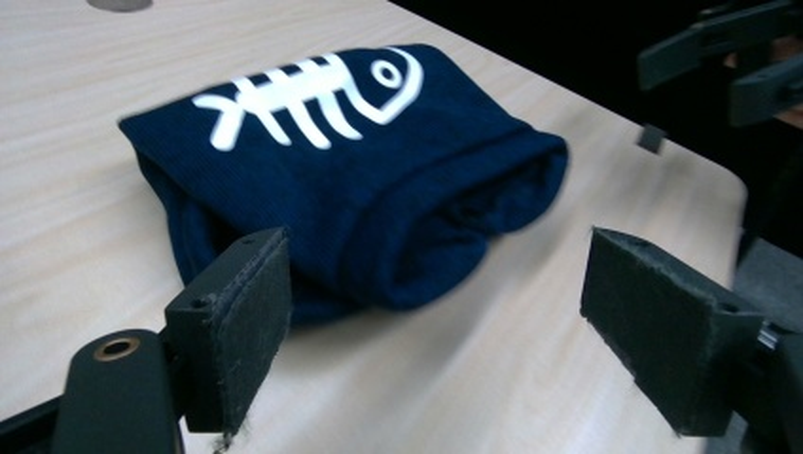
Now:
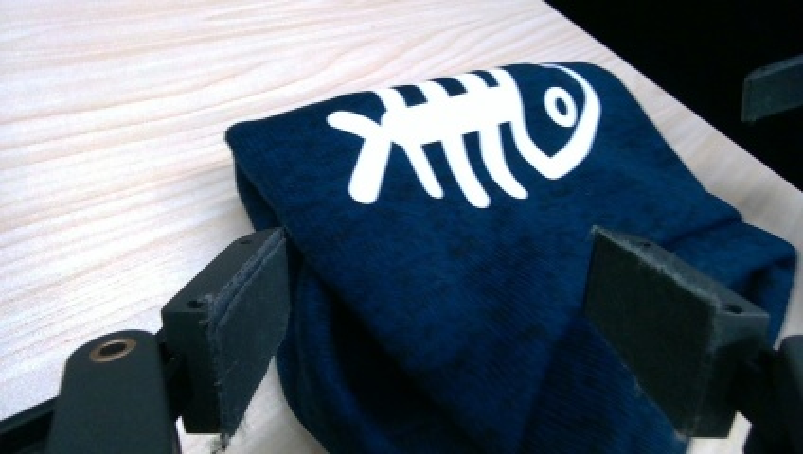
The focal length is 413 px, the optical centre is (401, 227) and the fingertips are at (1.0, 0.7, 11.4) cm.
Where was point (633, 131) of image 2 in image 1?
[452, 84]
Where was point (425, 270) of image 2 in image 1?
[271, 184]
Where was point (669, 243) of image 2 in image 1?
[468, 148]
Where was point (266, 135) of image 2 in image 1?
[147, 118]
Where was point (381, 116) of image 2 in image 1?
[236, 95]
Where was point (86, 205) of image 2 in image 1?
[21, 201]
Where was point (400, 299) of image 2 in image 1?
[251, 200]
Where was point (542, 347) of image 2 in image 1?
[349, 212]
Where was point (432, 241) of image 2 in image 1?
[279, 169]
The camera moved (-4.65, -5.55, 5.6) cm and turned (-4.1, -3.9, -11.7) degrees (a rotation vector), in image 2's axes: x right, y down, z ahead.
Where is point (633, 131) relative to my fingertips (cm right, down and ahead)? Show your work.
Same point in image 1: (452, 84)
Lens distortion: small
With the camera's turn undone = (452, 84) rotated by (4.1, 3.9, 11.7) degrees = (515, 65)
Disparity in x = 515 - 633 = -118 px
Pixels from centre = 515 - 401 = 114 px
Depth = (focal length · move right - pixels from centre · move ahead) / disparity = (413 · (-4.65) - 114 · 5.6) / (-118) = (-1920.45 - 638.4) / (-118) = -2558.85 / (-118) = 21.7 cm
Right of the camera = (x - centre x) · depth / focal length = (633 - 401) · 21.7 / 413 = 12.2 cm
Down from the camera = (y - centre y) · depth / focal length = (131 - 227) · 21.7 / 413 = -5.0 cm
From the fingertips = (right, down, depth) - fingertips = (12.2, -5.0, 21.7) - (1.0, 0.7, 11.4) = (11.2, -5.7, 10.3) cm
Between the fingers? no
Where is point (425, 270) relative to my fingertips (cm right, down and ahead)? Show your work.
Same point in image 1: (271, 184)
Lens distortion: small
With the camera's turn undone = (271, 184) rotated by (4.1, 3.9, 11.7) degrees = (314, 132)
Disparity in y = 132 - 270 = -138 px
Pixels from centre = 132 - 227 = -95 px
Depth = (focal length · move down - pixels from centre · move ahead) / disparity = (413 · (-5.55) - (-95) · 5.6) / (-138) = (-2292.15 - (-532)) / (-138) = -1760.15 / (-138) = 12.8 cm
Right of the camera = (x - centre x) · depth / focal length = (425 - 401) · 12.8 / 413 = 0.7 cm
Down from the camera = (y - centre y) · depth / focal length = (270 - 227) · 12.8 / 413 = 1.3 cm
From the fingertips = (right, down, depth) - fingertips = (0.7, 1.3, 12.8) - (1.0, 0.7, 11.4) = (-0.3, 0.6, 1.4) cm
Between the fingers? maybe
